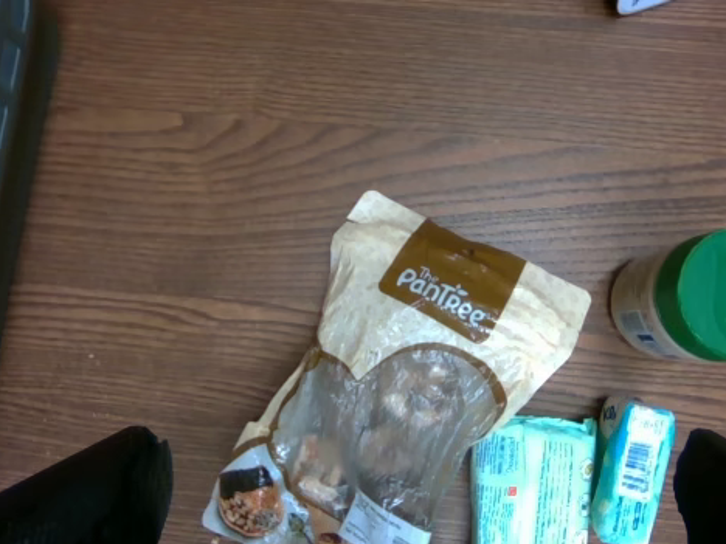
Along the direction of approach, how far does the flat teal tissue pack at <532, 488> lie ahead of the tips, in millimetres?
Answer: 134 mm
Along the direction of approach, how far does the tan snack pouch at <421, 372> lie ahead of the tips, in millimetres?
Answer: 161 mm
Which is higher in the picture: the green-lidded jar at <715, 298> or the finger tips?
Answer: The green-lidded jar at <715, 298>
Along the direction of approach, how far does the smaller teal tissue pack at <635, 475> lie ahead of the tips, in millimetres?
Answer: 123 mm
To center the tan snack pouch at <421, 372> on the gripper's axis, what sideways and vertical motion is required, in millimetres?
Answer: Right 9 mm, down 99 mm
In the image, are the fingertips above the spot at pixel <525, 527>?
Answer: Yes
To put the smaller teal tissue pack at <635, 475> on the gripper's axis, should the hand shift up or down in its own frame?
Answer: Down
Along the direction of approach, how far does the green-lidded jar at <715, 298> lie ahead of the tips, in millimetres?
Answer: 143 mm
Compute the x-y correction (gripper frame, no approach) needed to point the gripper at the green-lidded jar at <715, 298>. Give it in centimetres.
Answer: Right 15.0 cm, down 4.2 cm
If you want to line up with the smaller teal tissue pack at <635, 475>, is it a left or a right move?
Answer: Right
